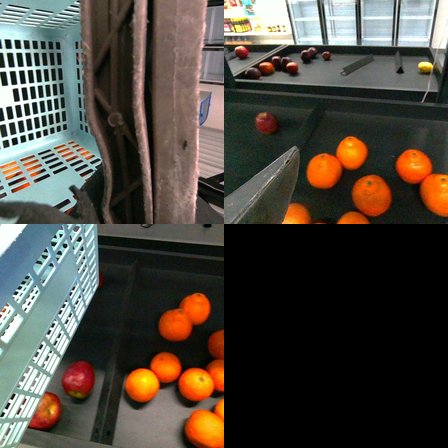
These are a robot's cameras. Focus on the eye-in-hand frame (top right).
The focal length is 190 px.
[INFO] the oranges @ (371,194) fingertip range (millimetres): 356
